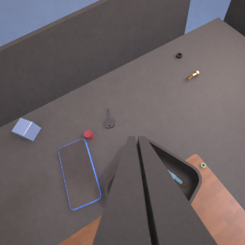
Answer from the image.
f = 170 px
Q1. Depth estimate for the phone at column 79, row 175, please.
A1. about 40.9 cm

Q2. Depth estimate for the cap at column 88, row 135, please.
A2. about 43.5 cm

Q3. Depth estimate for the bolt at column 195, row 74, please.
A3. about 47.5 cm

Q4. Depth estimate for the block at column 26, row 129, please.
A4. about 44.9 cm

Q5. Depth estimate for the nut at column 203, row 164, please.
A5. about 37.8 cm

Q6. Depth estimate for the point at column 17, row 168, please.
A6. about 45.2 cm

